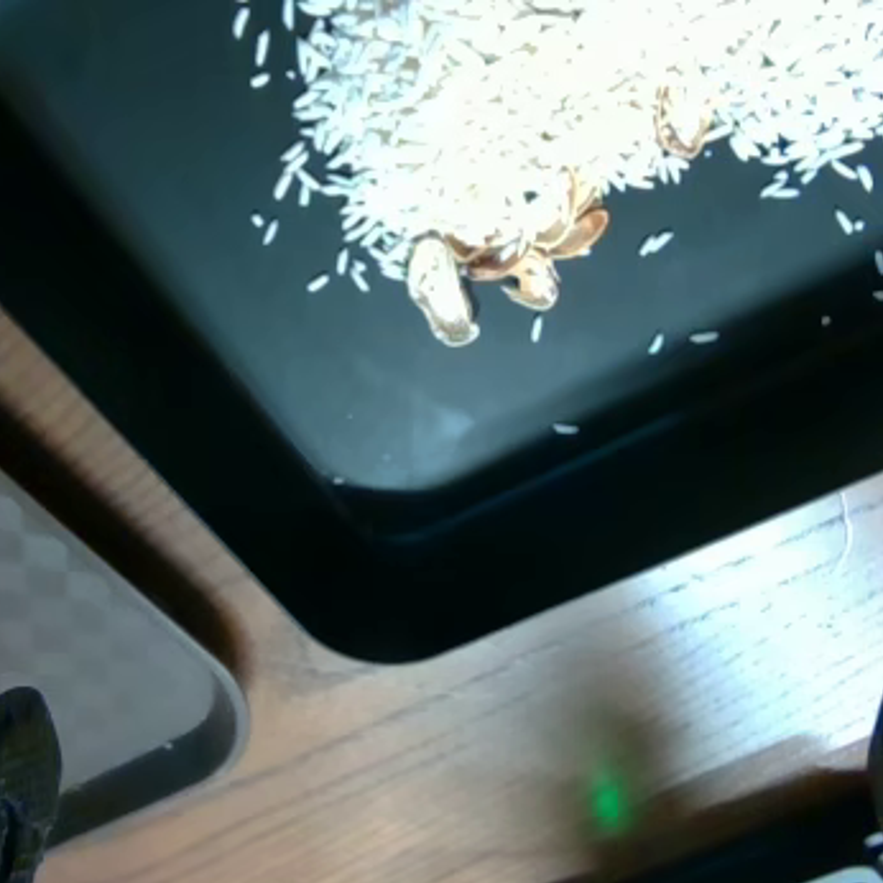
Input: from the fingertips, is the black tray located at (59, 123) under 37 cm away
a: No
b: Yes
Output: b
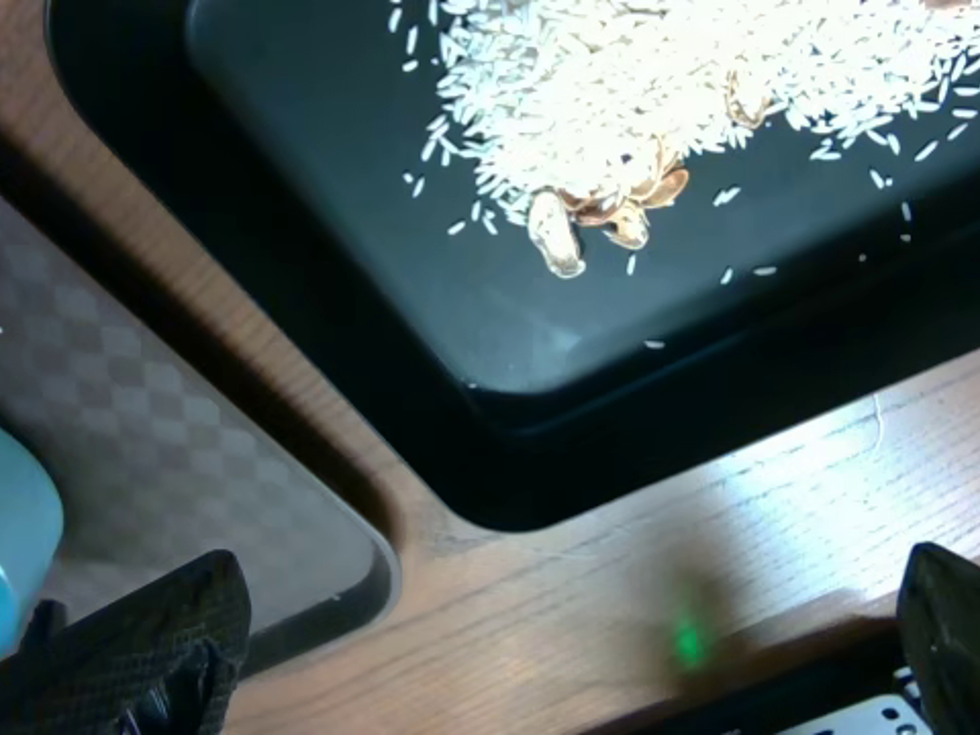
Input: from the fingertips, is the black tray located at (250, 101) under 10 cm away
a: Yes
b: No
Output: b
